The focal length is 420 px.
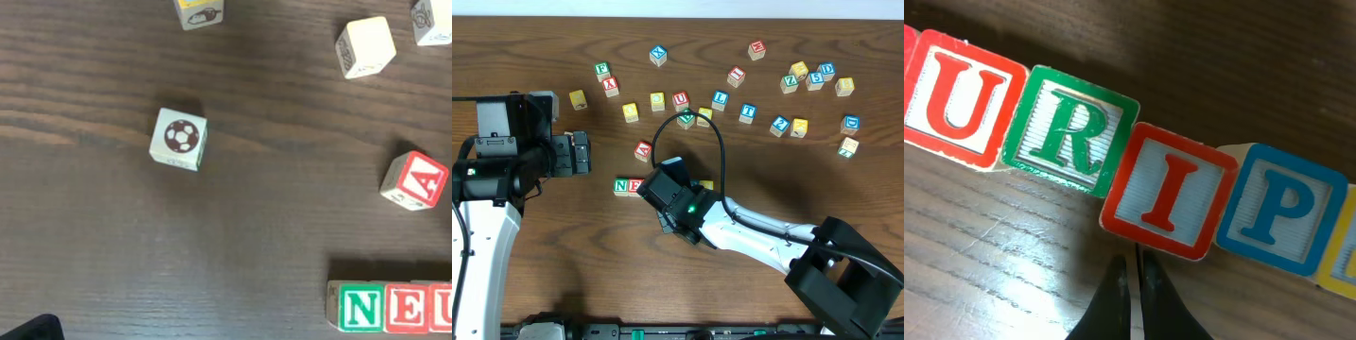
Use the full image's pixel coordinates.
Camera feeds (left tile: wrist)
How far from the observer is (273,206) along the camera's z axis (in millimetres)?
293

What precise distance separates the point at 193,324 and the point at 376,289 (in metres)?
0.121

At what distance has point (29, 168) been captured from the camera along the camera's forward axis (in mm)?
294

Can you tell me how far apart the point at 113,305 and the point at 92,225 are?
0.055 metres

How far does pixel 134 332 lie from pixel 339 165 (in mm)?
181

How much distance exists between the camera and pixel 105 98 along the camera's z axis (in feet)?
0.997

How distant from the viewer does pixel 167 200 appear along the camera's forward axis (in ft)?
0.957

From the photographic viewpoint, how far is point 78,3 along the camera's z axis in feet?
1.040

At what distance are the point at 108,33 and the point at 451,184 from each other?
0.274 metres

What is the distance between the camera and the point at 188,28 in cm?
31.1

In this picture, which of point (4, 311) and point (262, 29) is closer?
point (4, 311)

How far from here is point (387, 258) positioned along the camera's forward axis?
0.944ft

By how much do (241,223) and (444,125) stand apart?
17.2cm

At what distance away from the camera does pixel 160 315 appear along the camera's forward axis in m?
0.278

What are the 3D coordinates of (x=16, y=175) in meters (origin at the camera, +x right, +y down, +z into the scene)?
(-0.139, 0.004, 0.293)

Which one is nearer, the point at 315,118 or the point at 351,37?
the point at 351,37

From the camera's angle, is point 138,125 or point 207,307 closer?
point 207,307

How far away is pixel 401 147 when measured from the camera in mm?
303

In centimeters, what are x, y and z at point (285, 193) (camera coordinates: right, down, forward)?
(4.2, 1.7, 29.5)

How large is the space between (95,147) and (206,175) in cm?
7.8

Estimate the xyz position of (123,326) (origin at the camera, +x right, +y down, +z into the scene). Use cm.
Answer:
(-6.6, 10.2, 27.6)
